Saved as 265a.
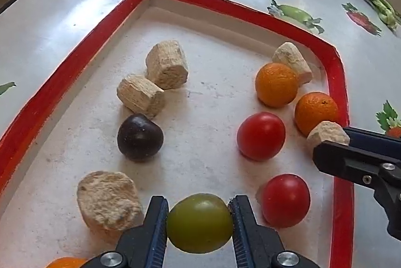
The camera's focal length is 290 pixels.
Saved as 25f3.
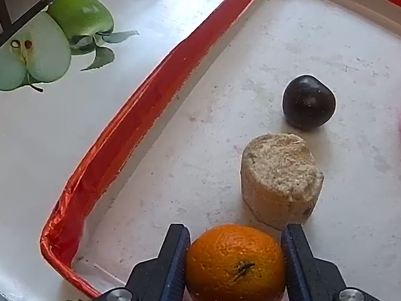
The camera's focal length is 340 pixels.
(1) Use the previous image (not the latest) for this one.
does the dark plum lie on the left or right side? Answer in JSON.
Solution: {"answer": "left"}
